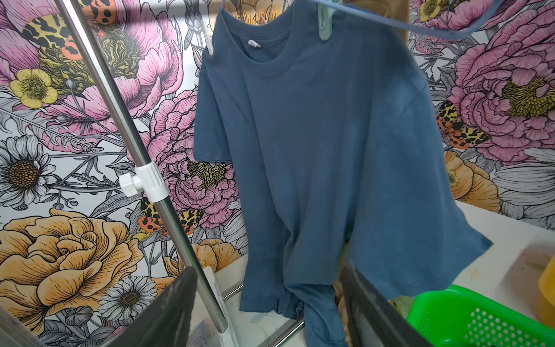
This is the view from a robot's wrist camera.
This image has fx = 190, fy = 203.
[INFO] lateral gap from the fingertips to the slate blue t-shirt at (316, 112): Right 7.0 cm.
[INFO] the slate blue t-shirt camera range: 29.9 cm.
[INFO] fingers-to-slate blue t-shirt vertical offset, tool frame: Up 2.4 cm.
